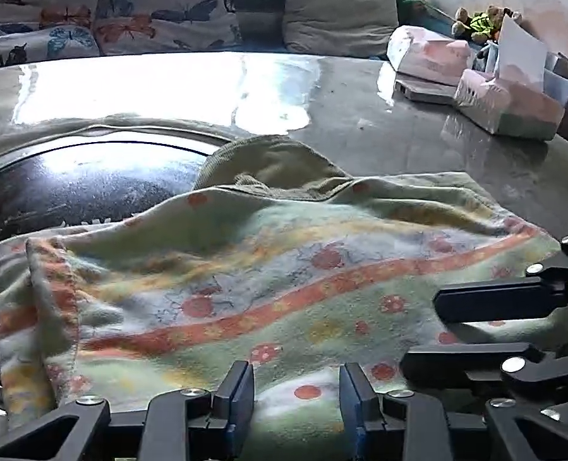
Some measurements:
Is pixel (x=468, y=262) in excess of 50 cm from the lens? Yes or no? no
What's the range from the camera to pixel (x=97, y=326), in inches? 7.1 in
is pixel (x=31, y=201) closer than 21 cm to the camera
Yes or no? no
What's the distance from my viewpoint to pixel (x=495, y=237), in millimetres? 271 mm
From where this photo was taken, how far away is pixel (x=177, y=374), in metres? 0.170 m
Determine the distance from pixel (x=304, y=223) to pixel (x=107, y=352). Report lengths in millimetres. 122 mm
